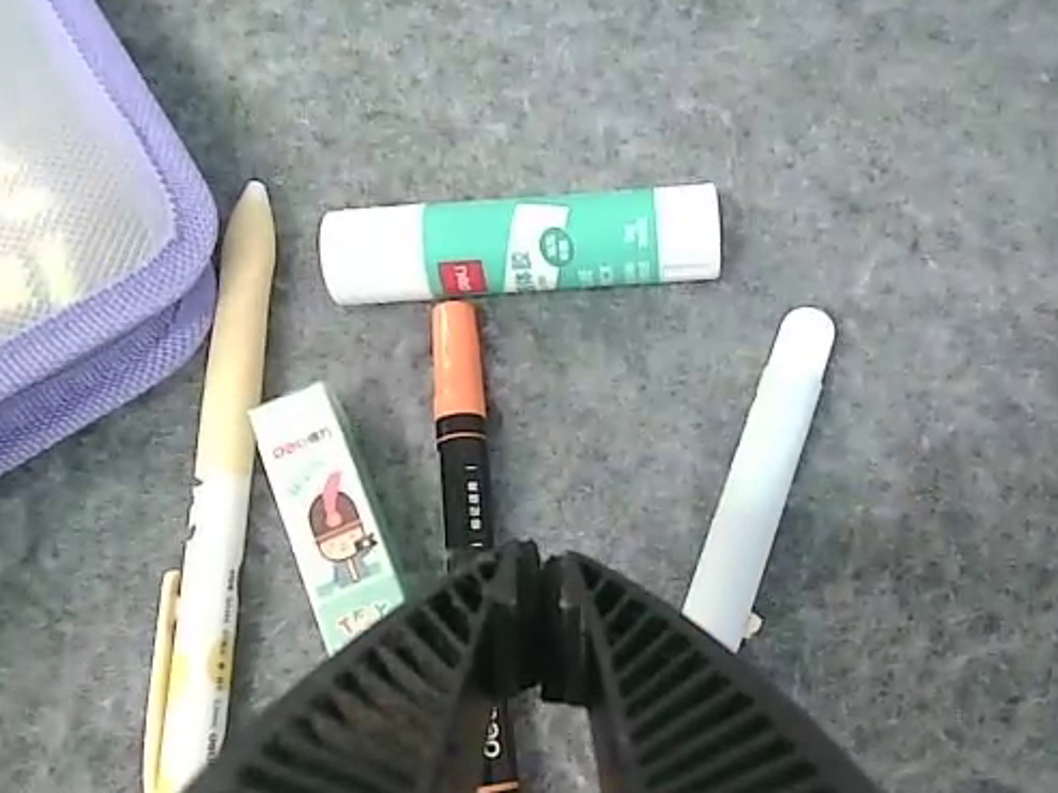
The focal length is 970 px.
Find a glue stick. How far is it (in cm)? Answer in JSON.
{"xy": [628, 237], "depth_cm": 19.6}
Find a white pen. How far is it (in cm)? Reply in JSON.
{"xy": [194, 650], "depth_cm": 18.2}
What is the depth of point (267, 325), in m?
0.215
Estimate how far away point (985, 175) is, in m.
0.210
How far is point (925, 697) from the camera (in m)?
0.178
